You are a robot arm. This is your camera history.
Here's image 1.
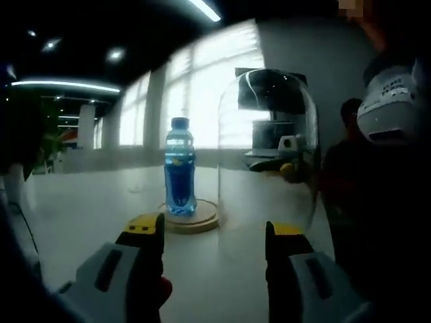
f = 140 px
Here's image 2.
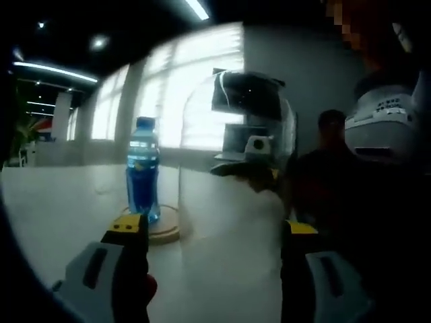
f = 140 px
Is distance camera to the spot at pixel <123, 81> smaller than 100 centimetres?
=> no
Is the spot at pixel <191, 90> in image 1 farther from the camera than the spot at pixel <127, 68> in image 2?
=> no
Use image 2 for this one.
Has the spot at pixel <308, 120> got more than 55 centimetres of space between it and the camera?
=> yes
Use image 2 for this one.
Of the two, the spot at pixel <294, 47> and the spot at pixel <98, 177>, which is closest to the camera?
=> spot at pixel <98, 177>
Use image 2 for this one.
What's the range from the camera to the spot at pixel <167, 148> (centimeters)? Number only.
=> 171
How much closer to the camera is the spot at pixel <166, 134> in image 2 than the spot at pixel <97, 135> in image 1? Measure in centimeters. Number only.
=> 227
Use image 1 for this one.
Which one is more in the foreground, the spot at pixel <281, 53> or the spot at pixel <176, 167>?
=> spot at pixel <176, 167>
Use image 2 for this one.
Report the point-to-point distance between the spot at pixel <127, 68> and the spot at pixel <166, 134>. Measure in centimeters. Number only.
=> 244
